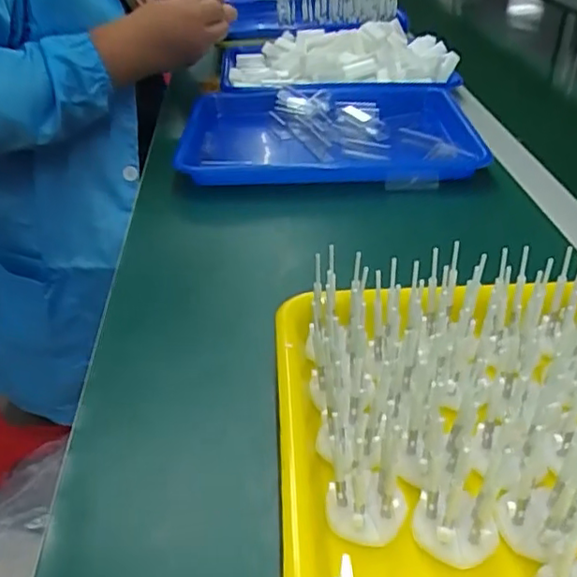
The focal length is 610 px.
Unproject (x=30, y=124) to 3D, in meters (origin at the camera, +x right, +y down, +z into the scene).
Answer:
(-0.296, -0.189, 0.696)

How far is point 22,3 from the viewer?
699 mm

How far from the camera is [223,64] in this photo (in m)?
1.060

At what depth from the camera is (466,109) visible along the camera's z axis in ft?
2.691

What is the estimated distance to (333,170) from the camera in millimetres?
626

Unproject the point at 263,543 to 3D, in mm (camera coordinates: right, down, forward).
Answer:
(-13, 134, 319)

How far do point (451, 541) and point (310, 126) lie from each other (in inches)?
23.73

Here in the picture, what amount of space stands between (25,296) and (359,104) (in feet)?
1.798

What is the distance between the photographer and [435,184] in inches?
25.02

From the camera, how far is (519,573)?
0.274m

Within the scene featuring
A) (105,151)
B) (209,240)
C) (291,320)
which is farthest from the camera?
(105,151)

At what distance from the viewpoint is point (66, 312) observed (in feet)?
2.989

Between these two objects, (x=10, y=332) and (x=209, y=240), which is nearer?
(x=209, y=240)

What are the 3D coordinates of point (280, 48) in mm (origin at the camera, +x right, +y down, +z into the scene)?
(-13, -382, 963)

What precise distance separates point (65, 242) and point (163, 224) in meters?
0.319

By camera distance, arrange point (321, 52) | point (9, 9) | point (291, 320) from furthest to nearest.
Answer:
point (321, 52)
point (9, 9)
point (291, 320)

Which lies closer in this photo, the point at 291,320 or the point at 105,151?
the point at 291,320

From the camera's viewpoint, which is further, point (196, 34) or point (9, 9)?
point (196, 34)

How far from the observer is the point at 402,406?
355 mm

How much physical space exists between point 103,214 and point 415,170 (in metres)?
0.453

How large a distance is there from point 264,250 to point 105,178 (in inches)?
14.54

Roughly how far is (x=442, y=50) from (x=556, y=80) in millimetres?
1730

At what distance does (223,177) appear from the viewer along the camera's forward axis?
632 millimetres
